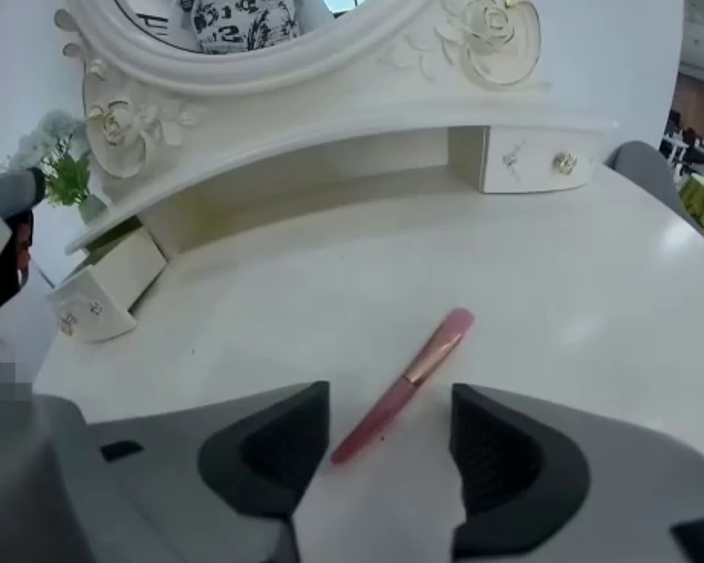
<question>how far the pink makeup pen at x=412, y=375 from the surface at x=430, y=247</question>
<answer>108mm</answer>
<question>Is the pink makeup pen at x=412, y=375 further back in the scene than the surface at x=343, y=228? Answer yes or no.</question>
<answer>No</answer>
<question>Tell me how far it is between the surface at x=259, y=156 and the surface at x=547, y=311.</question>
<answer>255mm</answer>
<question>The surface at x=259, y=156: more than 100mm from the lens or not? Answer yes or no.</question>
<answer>Yes</answer>
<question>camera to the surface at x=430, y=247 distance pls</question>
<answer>183mm</answer>
